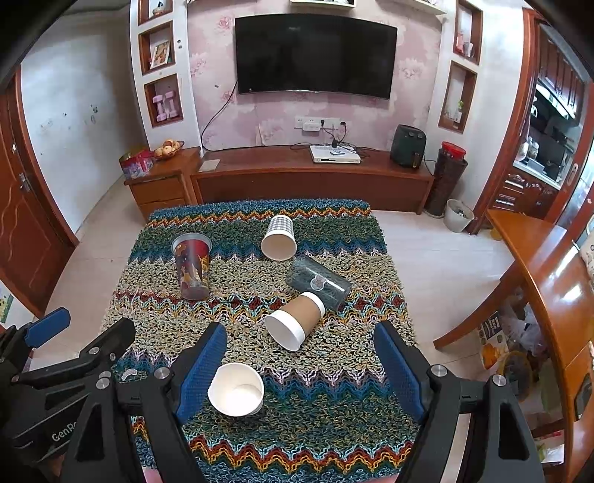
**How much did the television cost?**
I can't tell the television's price from the photo.

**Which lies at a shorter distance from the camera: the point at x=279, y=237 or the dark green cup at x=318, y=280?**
the dark green cup

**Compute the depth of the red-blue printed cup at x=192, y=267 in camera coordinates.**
16.5 inches

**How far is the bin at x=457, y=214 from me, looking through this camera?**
61.6 inches

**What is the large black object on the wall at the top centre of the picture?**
It is a flat-screen television.

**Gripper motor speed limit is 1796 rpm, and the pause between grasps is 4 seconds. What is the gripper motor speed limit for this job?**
The gripper motor speed limit is 1796 rpm.

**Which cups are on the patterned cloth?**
A printed cup, a clear cup, a brown-and-white cup, a patterned white cup and a plain white cup

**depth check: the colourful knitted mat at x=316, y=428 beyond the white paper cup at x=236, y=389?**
no

